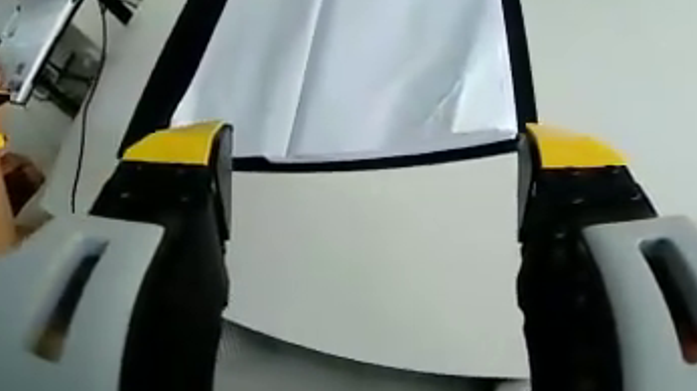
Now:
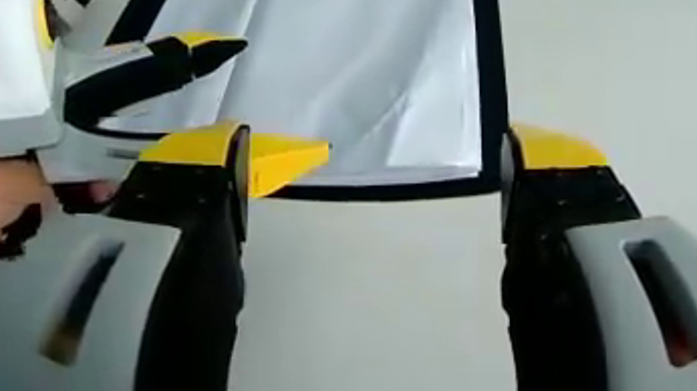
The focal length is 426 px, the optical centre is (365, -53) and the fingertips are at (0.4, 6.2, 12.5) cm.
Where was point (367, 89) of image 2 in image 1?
[430, 78]
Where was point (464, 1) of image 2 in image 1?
[496, 10]
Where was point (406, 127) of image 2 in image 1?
[464, 103]
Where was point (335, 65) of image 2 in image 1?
[399, 62]
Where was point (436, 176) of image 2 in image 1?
[490, 138]
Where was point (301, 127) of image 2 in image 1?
[377, 112]
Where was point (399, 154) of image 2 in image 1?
[461, 123]
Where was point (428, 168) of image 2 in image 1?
[485, 132]
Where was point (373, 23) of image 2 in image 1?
[426, 28]
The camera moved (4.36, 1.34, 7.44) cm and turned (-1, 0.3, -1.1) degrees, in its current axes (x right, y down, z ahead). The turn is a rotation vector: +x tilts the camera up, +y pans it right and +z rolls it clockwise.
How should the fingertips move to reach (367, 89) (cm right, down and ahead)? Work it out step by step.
Same point in image 1: (430, 78)
Lens distortion: small
Without the rotation = (430, 78) rotated by (1, -0.3, 1.1) degrees = (425, 71)
Parallax in x = 425 - 367 = 58 px
Pixels from centre = 425 - 365 = 60 px
Depth = (focal length * move right - pixels from centre * move ahead) / parallax = (426 * 4.36 - 60 * 7.44) / 58 = (1857.36 - 446.4) / 58 = 1410.96 / 58 = 24.3 cm
Right of the camera ≈ 0.1 cm
Down from the camera ≈ 8.4 cm
From the fingertips = (right, down, depth) - fingertips = (0.1, 8.4, 24.3) - (0.4, 6.2, 12.5) = (-0.3, 2.2, 11.8) cm
Would the fingertips close on that exact spot? no
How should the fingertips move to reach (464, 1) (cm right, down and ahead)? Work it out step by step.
Same point in image 1: (496, 10)
Lens distortion: too large to triangulate
Depth ≈ 26.1 cm
Right of the camera = (x - centre x) * depth / focal length = (464 - 365) * 26.1 / 426 = 6.1 cm
Down from the camera = (y - centre y) * depth / focal length = (1 - (-53)) * 26.1 / 426 = 3.3 cm
From the fingertips = (right, down, depth) - fingertips = (6.1, 3.3, 26.1) - (0.4, 6.2, 12.5) = (5.7, -2.9, 13.6) cm
Would the fingertips close on that exact spot? no
